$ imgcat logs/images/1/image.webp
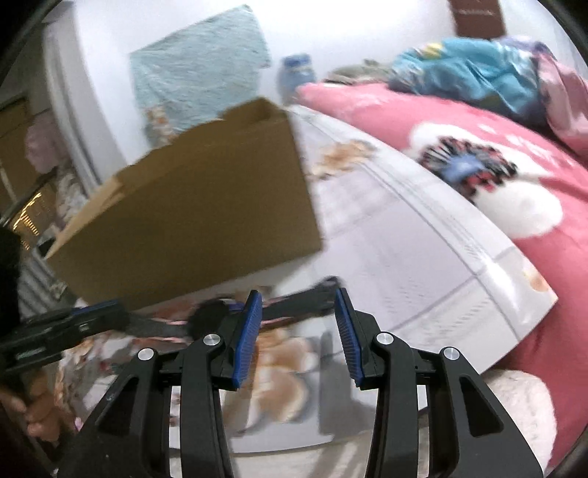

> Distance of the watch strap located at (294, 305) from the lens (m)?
0.156
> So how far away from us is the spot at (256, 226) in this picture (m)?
0.164
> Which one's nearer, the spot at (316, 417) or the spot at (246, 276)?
spot at (316, 417)
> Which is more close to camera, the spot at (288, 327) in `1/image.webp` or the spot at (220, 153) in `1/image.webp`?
spot at (220, 153) in `1/image.webp`
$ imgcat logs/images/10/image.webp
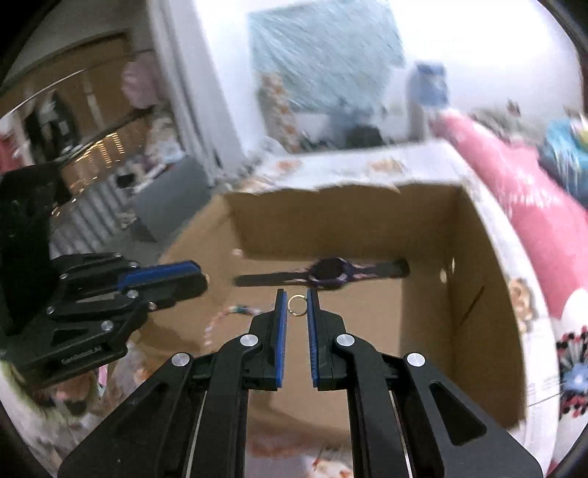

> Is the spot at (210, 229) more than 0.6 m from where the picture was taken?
no
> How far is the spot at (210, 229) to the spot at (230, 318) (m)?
0.109
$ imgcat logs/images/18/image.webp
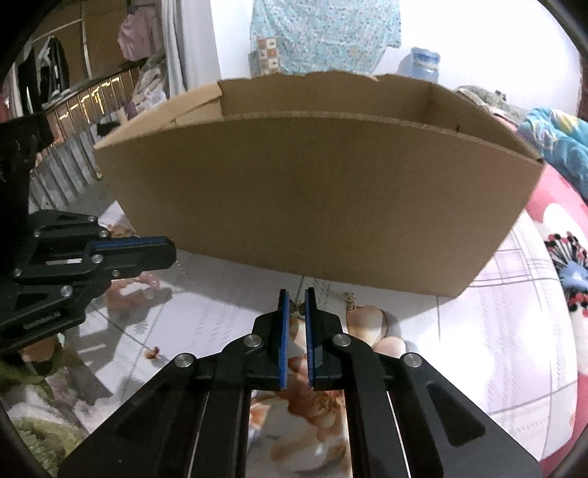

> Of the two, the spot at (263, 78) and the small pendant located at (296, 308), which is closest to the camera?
small pendant located at (296, 308)
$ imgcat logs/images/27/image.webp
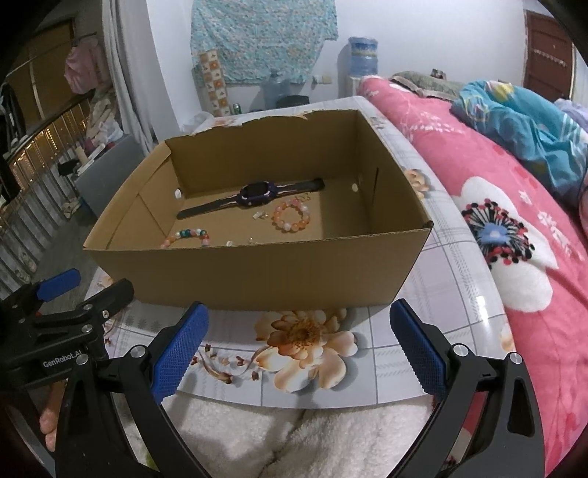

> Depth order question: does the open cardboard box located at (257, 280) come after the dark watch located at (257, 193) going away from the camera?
no
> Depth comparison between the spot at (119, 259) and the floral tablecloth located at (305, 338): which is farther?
floral tablecloth located at (305, 338)
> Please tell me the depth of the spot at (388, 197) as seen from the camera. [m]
0.184
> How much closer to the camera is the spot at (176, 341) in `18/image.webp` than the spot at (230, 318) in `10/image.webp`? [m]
0.131
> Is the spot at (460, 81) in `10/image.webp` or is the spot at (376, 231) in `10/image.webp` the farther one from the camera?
spot at (460, 81) in `10/image.webp`
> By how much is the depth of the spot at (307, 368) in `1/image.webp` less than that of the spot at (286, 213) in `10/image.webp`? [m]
0.129
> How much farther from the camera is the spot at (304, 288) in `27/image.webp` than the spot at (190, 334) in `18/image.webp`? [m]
0.043
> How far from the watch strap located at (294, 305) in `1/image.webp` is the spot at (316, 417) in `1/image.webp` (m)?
0.079
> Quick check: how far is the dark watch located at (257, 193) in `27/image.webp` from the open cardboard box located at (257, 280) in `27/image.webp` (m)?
0.181
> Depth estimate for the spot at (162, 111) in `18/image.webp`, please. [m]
0.164
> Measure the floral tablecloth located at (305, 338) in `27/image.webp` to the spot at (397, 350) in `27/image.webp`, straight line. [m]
0.082
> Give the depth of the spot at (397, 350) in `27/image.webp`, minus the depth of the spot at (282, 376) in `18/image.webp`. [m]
0.103
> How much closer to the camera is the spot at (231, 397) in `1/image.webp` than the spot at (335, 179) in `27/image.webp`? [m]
0.209
